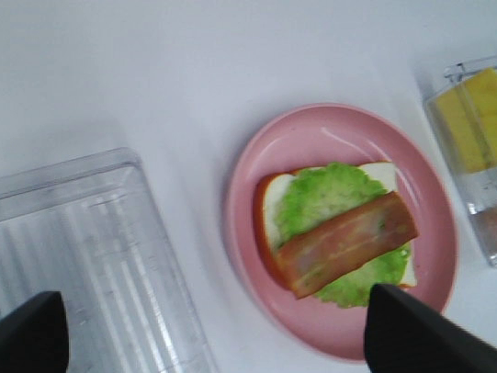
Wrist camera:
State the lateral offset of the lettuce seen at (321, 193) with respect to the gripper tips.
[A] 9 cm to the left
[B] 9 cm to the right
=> [B]
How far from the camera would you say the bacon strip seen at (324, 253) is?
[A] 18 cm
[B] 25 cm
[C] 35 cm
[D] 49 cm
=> [C]
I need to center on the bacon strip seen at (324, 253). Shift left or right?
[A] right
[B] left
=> [A]
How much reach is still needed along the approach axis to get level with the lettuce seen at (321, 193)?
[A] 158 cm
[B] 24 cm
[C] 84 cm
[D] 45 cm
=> [B]
